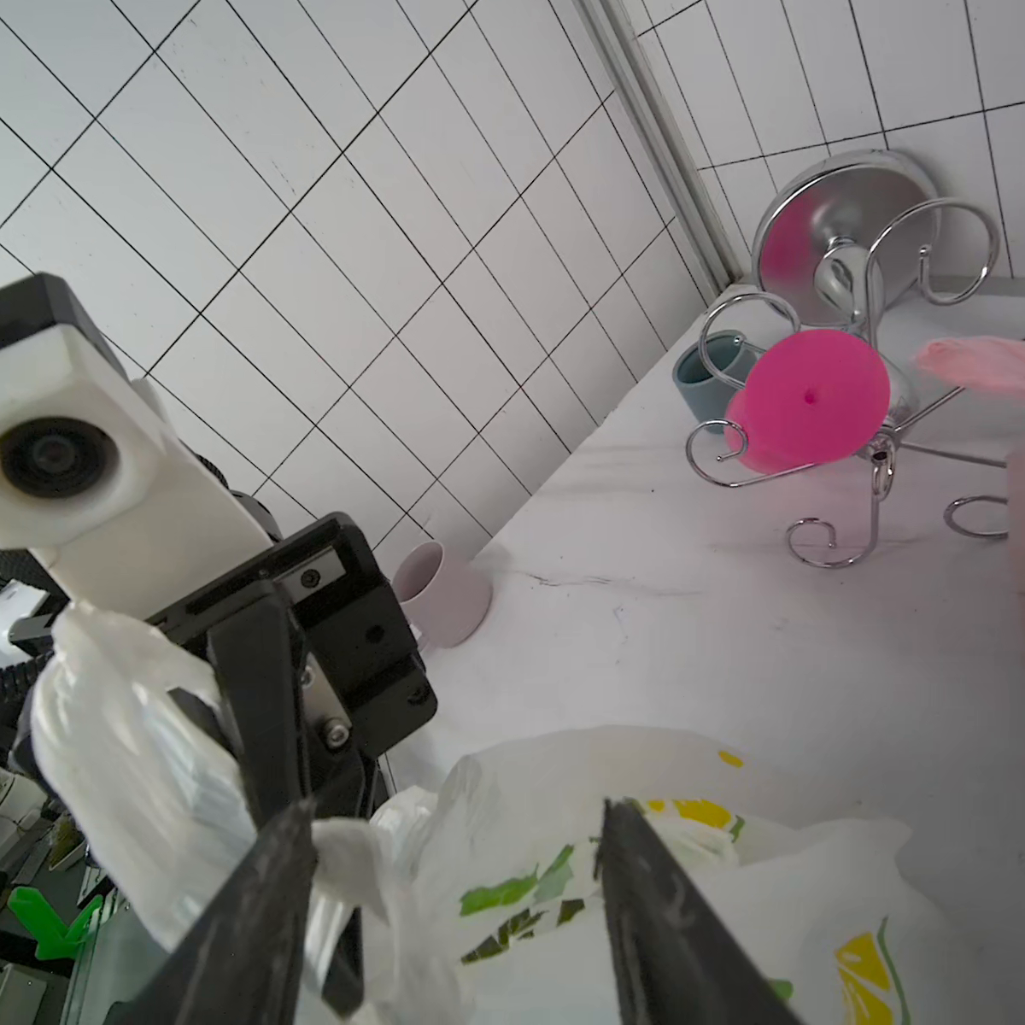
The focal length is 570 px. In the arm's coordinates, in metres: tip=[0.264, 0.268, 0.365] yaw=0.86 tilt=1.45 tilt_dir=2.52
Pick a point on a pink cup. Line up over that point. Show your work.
Pink cup: pixel (810, 399)
Going straight down, the gripper lands: below the image
Error right in the image ≈ 0.142 m
Error up in the image ≈ 0.281 m
Image right, in the arm's axes = (cos(yaw), sin(yaw)) = (cos(0.86), sin(0.86)) = (0.652, 0.758)
Image up, in the arm's axes = (-sin(yaw), cos(yaw)) = (-0.758, 0.652)
Move = error right × image right + error up × image up = 0.142 × (0.652, 0.758) + 0.281 × (-0.758, 0.652) = (-0.120, 0.291) m
Target = tip + move = (0.264, 0.268) + (-0.120, 0.291) = (0.144, 0.559) m
Distance to move = √((-0.120)² + 0.291²) = 0.315 m
Lined up already (within 0.02 m)? 0.315 ≥ 0.02, so no
